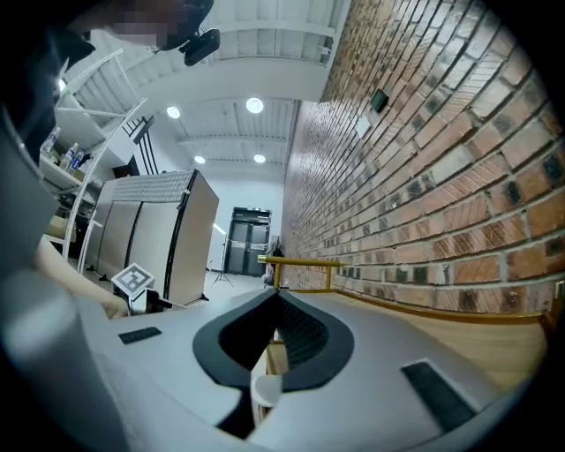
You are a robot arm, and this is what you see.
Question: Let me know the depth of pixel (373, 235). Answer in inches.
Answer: 18.0 in.

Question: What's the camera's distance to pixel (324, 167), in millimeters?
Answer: 1088 mm.

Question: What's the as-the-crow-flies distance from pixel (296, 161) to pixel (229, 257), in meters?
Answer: 4.908 m.

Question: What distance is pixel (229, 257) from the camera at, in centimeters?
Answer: 580.9 cm.

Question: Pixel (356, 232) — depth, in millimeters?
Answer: 582 mm.

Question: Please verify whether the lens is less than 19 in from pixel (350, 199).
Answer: No.

